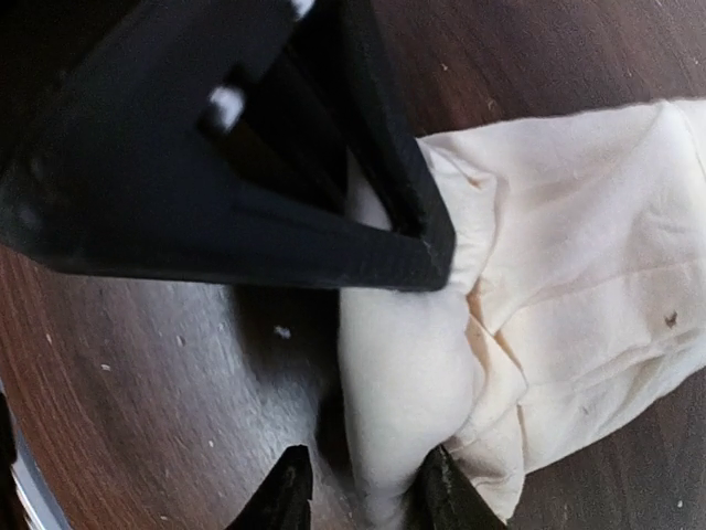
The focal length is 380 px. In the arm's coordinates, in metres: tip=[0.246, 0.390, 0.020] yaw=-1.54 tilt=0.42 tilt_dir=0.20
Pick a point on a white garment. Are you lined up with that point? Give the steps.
White garment: pixel (577, 210)
Spot straight below the gripper: (364, 462)
Gap right in the image ~ 0.058 m
Gap up in the image ~ 0.067 m
Image right, in the arm's axes = (cos(yaw), sin(yaw)) = (cos(-1.54), sin(-1.54)) = (0.031, -1.000)
Image up, in the arm's axes = (-sin(yaw), cos(yaw)) = (1.000, 0.031)
Move = gap right * image right + gap up * image up = 0.058 * (0.031, -1.000) + 0.067 * (1.000, 0.031) = (0.069, -0.056) m
Target = tip + move = (0.246, 0.390) + (0.069, -0.056) = (0.315, 0.334) m
Length of the move = sqrt(0.069**2 + (-0.056)**2) = 0.089 m
Lined up (within 0.02 m)? 0.089 >= 0.02, so no
